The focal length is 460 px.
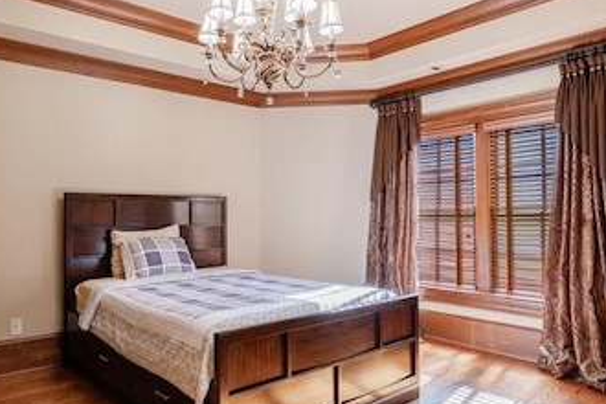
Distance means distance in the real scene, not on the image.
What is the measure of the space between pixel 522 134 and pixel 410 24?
1.30 m

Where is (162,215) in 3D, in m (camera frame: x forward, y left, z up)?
(4.03, 1.30, -0.12)

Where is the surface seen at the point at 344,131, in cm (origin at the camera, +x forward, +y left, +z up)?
(492, -38, 74)

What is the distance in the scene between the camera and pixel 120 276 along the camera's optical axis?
344 centimetres

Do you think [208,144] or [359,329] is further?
[208,144]

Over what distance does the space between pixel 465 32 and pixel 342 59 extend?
1136mm

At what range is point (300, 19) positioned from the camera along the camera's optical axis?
2.43 m

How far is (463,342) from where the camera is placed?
170 inches

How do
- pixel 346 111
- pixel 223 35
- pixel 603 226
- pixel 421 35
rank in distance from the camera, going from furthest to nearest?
pixel 346 111 → pixel 421 35 → pixel 603 226 → pixel 223 35

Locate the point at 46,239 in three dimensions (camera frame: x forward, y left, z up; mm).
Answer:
(3378, 2033, -295)

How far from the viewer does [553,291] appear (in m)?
3.70

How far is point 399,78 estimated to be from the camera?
447cm

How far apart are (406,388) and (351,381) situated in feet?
1.81

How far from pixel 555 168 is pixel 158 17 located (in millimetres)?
3294

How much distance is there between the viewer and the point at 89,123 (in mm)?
3652

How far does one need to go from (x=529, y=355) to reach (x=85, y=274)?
3.60 m

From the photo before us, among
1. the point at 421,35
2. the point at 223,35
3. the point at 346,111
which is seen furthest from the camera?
the point at 346,111

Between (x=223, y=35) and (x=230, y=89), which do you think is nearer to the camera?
(x=223, y=35)

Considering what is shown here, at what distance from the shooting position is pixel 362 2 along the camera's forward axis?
3611 millimetres

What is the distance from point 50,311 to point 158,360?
1655mm

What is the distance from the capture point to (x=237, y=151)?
483cm

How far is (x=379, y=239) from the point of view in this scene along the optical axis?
15.1 ft

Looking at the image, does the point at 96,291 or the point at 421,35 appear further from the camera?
the point at 421,35
